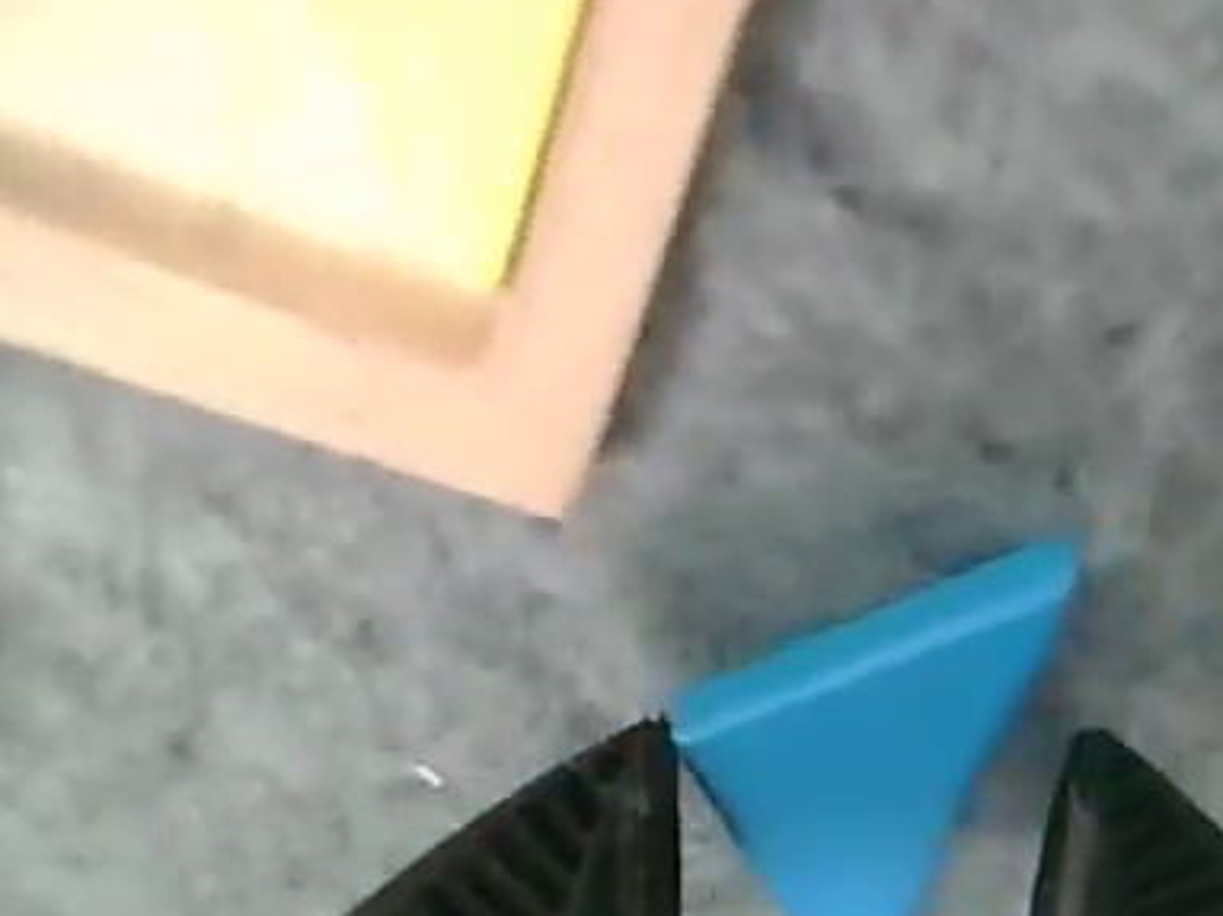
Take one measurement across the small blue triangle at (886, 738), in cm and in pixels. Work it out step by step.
Actual size ~ 2.1 cm
Edge pixels: (745, 667), (973, 783)
Apparent size = sqrt((973 - 745)**2 + (783 - 667)**2) = 256 px
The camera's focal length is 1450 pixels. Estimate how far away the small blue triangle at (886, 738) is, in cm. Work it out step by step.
Depth = focal length * actual size / apparent size = 1450 * 2.1 / 256 = 11.9 cm
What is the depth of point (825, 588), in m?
0.12
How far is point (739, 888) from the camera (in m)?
0.13
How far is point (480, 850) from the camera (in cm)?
10.5
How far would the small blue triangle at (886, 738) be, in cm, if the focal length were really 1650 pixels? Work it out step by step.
Depth = focal length * actual size / apparent size = 1650 * 2.1 / 256 = 13.5 cm
